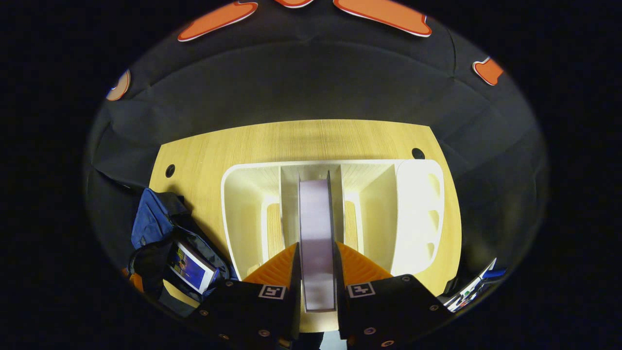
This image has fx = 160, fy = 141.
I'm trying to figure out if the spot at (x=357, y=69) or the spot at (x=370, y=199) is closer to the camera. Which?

The spot at (x=357, y=69)

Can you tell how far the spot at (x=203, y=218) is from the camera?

About 34.4cm

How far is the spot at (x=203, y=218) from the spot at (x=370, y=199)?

About 42.5cm

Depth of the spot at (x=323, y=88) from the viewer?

About 27.4cm

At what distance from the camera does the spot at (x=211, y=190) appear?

About 36.8cm

